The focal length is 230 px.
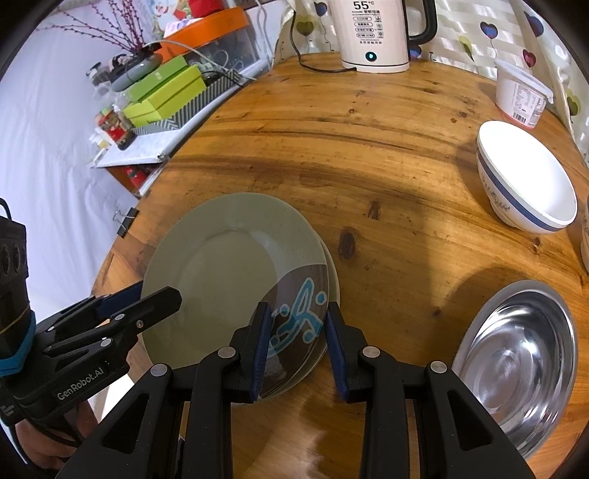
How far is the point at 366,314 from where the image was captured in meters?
0.146

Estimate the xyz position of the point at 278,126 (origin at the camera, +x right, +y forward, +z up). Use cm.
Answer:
(-2.1, 27.7, 16.9)

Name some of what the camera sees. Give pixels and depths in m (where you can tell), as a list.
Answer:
- brown patterned plate (302, 306): 0.120 m
- steel bowl (523, 353)
- white bowl (526, 184)
- green plate (228, 276): 0.152 m

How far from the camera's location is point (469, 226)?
149mm

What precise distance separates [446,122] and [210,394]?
0.340 m

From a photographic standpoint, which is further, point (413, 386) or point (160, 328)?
point (160, 328)

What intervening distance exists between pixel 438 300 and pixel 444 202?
0.288 feet

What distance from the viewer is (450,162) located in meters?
0.181

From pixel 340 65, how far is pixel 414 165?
35.2 centimetres

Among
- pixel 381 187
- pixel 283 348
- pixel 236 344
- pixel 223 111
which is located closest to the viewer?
pixel 236 344

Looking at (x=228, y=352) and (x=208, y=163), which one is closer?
(x=228, y=352)

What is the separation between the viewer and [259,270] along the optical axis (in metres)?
0.145

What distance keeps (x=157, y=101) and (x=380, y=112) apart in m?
0.447

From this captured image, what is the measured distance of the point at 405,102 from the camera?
244mm

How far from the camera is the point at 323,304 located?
0.114 meters

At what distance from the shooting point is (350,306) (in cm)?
15.2

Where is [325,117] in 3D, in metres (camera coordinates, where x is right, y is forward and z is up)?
(0.042, 0.261, 0.175)

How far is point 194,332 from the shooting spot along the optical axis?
143 mm
